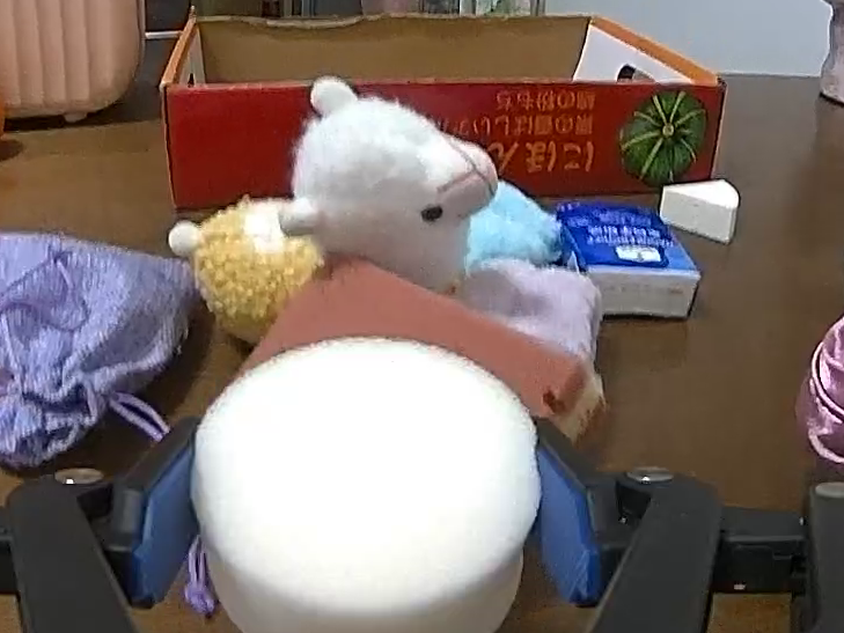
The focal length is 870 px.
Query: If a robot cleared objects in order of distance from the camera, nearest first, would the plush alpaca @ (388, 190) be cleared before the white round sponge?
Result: no
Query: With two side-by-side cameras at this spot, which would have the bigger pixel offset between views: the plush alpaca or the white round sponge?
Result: the white round sponge
